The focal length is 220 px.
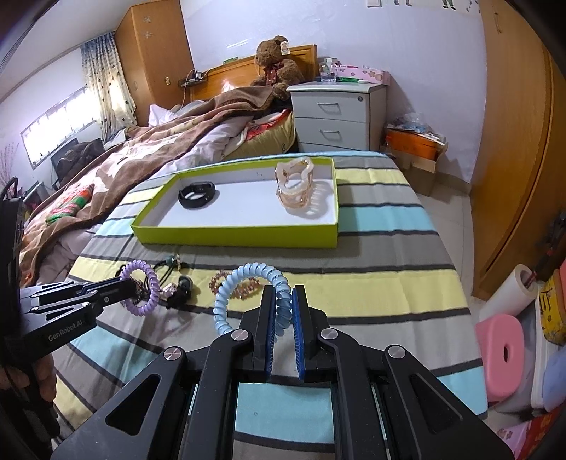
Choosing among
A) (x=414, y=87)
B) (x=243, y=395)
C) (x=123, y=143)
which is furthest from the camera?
(x=123, y=143)

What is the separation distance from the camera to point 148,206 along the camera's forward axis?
29.3 cm

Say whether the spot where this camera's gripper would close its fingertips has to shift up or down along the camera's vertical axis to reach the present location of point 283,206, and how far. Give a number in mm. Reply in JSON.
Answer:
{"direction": "up", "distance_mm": 77}

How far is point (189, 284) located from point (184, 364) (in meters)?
0.154

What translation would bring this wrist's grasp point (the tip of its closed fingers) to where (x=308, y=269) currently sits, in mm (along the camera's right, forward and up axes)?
(24, 76, 7)

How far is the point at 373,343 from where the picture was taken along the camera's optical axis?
0.143 m

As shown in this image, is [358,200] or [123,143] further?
[123,143]

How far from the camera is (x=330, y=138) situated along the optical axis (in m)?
0.944

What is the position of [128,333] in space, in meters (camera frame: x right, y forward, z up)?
(-0.162, 0.172, -0.101)

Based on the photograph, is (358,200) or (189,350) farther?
(358,200)

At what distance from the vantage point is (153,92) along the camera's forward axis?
147.9 cm

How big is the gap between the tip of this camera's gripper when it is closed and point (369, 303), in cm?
8.5

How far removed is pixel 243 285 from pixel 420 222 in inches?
8.41

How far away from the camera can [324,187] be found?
0.985 ft

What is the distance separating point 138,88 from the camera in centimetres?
155.5

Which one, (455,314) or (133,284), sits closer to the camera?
(455,314)

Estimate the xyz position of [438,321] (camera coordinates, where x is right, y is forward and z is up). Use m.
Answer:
(0.133, 0.140, -0.071)

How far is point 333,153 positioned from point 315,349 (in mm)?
380

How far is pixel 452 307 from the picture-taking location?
0.144 meters

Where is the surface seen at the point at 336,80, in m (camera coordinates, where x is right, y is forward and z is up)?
(0.288, 0.892, 0.818)

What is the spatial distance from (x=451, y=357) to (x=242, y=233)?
0.749 ft

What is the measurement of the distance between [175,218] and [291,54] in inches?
53.41

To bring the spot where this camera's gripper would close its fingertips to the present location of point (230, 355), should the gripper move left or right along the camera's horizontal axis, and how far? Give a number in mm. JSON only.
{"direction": "left", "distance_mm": 18}

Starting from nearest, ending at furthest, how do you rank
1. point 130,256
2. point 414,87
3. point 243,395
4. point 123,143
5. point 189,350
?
point 243,395 → point 189,350 → point 130,256 → point 414,87 → point 123,143

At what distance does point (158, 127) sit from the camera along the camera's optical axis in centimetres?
123.3

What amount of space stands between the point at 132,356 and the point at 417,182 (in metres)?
1.299

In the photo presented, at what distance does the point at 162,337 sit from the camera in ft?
0.553
